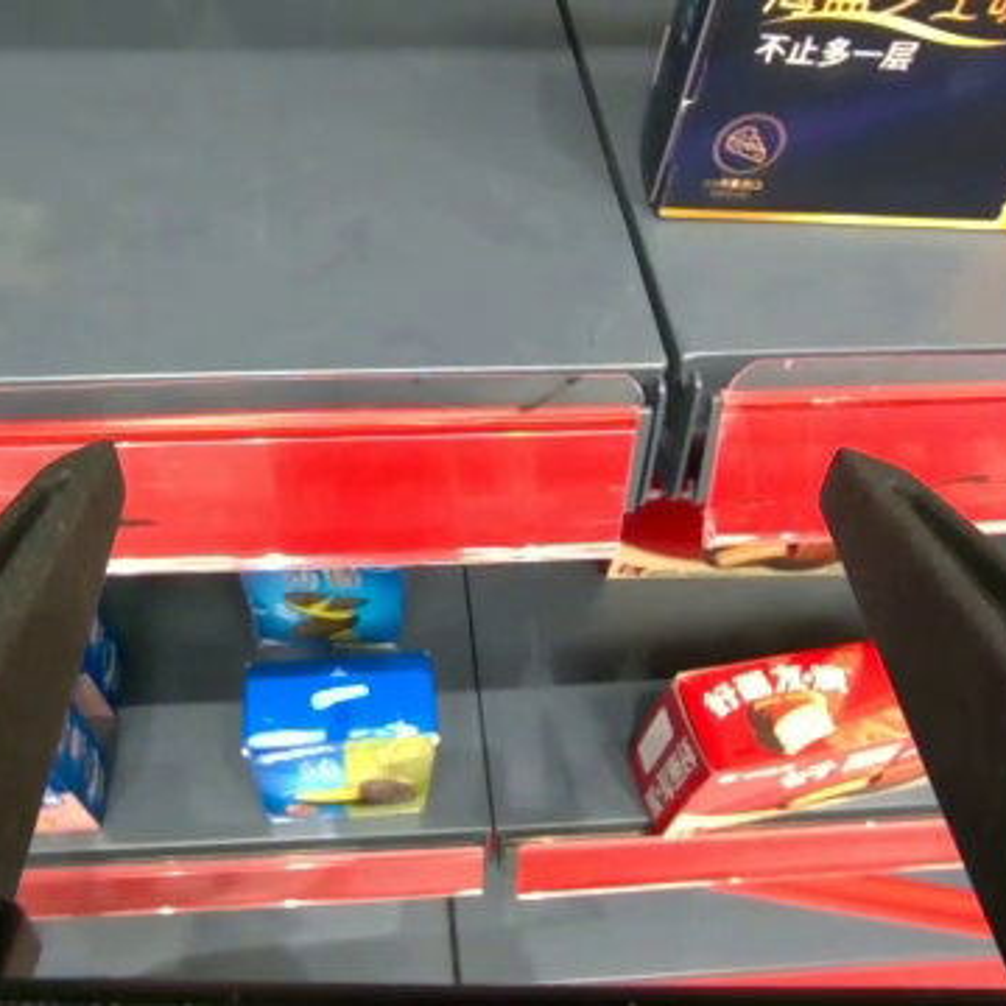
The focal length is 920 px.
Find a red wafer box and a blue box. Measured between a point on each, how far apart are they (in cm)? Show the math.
Red wafer box: at (775, 730), depth ~ 49.5 cm
Blue box: at (342, 711), depth ~ 46.9 cm
Offset in the image plane ~ 23.4 cm
Depth offset = 49.5 - 46.9 = 2.6 cm
Straight-line distance = sqrt(offset in the image plane**2 + depth offset**2) = sqrt(23.4**2 + 2.6**2) = 23.5 cm
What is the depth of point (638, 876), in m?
0.585
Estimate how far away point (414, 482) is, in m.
0.216
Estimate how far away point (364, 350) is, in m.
0.216
